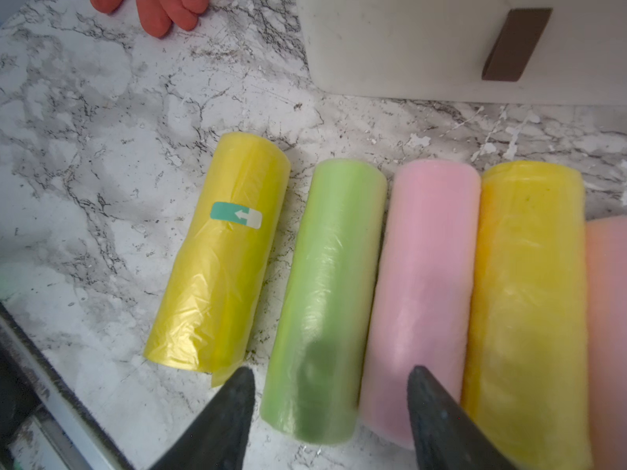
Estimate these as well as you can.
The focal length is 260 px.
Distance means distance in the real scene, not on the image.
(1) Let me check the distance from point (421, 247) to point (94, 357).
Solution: 22.6 centimeters
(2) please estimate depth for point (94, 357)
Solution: 18.8 centimeters
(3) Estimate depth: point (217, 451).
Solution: 6.9 centimeters
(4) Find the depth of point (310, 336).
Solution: 12.7 centimeters
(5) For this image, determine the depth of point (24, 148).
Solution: 25.3 centimeters
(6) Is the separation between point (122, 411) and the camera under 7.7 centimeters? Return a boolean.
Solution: false
